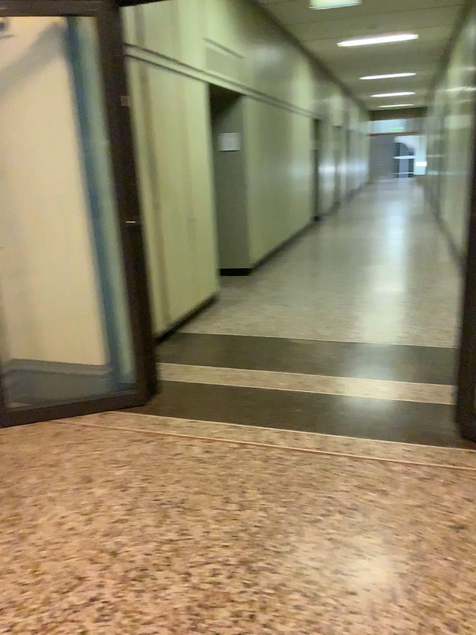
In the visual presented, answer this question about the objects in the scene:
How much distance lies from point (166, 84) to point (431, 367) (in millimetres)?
3094

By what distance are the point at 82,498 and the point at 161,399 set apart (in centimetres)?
106

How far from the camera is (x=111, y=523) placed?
2.22m

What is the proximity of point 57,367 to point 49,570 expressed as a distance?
66.1 inches

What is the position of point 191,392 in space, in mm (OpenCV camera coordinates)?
(-304, 536, 3473)

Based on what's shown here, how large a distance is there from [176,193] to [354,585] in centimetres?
365

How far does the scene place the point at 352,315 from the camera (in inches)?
191

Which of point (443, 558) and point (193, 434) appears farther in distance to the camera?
point (193, 434)

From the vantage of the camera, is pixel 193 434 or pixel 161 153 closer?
pixel 193 434

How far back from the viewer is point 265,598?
1.81 meters

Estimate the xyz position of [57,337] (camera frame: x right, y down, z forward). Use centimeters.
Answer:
(-117, 17, 342)

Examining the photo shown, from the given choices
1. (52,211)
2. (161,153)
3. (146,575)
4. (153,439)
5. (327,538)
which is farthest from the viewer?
(161,153)

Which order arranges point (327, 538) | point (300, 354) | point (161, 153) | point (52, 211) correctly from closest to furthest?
point (327, 538) → point (52, 211) → point (300, 354) → point (161, 153)

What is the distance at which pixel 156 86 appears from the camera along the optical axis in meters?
4.29

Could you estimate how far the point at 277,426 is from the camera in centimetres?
296

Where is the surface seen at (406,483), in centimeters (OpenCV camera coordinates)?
(77, 79, 240)

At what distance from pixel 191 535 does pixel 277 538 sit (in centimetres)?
35

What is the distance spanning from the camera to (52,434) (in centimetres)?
300

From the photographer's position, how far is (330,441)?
2.77 metres

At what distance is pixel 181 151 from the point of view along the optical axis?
4.78 metres

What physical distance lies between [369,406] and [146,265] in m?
2.21

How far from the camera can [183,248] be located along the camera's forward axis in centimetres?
497

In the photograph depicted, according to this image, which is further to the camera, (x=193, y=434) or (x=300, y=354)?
(x=300, y=354)
